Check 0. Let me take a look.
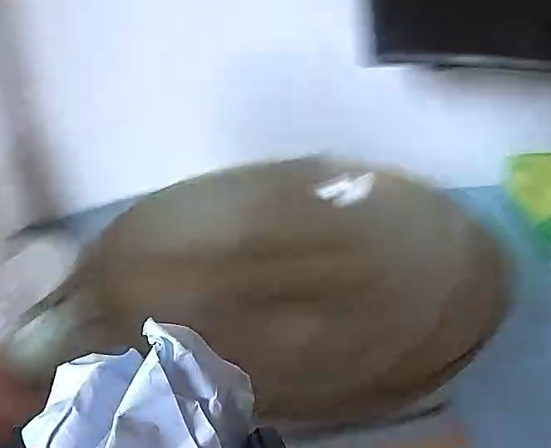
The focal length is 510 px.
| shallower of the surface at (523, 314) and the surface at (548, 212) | surface at (523, 314) |
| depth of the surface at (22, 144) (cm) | 45.5 |
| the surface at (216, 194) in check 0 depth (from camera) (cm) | 41.7 |
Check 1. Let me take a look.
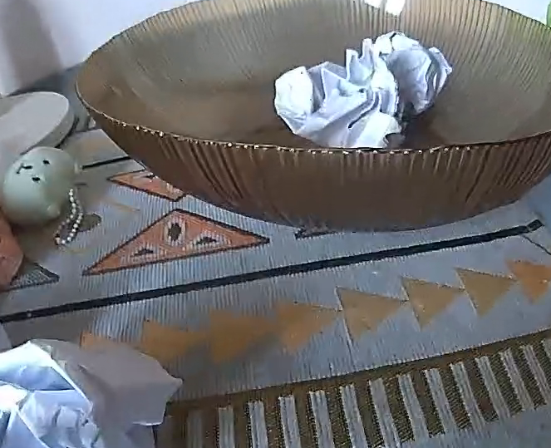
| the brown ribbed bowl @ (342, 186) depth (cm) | 16.4 |
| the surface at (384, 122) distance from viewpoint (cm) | 25.0 |
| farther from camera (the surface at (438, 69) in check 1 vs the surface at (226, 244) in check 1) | surface at (438, 69) in check 1 |
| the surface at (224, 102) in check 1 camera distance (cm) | 33.0 |
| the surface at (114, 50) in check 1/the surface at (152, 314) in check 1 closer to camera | surface at (152, 314) in check 1 |
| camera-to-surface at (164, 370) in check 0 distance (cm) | 10.5 |
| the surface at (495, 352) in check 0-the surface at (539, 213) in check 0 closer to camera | surface at (495, 352) in check 0 |
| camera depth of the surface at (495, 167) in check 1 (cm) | 15.9 |
